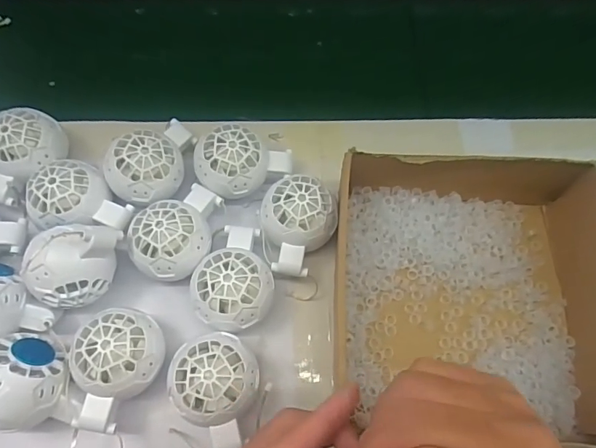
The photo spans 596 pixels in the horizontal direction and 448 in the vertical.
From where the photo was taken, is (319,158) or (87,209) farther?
(319,158)

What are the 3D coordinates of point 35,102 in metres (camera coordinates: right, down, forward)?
(-0.264, -0.121, 0.446)

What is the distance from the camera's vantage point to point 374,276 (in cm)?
37.0

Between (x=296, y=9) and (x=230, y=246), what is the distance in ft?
1.007

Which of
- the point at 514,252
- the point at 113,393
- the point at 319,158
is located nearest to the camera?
the point at 113,393

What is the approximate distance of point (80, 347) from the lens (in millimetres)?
298

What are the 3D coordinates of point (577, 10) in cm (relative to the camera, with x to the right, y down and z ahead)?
(31.2, -23.8, 49.7)

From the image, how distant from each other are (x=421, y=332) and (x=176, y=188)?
0.236m

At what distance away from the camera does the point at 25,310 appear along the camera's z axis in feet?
1.078

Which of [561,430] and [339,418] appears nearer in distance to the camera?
[339,418]

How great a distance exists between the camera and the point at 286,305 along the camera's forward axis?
0.369m

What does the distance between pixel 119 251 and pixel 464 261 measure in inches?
11.22

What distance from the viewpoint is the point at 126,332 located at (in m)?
0.304

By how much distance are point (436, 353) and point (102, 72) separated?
1.411 feet

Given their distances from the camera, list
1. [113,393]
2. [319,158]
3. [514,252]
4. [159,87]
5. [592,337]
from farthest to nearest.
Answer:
[159,87] > [319,158] > [514,252] > [592,337] > [113,393]

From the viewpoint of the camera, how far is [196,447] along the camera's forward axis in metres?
0.321

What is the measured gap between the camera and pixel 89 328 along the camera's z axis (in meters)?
0.304

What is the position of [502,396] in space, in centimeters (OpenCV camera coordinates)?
(9.1, 7.6, 19.7)

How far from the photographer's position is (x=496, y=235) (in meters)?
0.387

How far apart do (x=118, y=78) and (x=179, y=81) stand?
6.4 centimetres

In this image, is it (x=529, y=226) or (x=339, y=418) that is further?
(x=529, y=226)

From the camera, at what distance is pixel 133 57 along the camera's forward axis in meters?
0.484

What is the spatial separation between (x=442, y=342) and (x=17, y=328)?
0.325m
